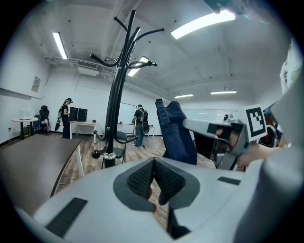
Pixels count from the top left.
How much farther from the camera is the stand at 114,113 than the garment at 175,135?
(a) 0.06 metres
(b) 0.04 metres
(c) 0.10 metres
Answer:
(c) 0.10 metres
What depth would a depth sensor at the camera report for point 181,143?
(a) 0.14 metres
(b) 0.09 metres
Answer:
(a) 0.14 metres
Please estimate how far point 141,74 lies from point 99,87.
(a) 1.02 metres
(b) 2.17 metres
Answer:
(b) 2.17 metres
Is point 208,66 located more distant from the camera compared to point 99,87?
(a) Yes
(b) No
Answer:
(b) No
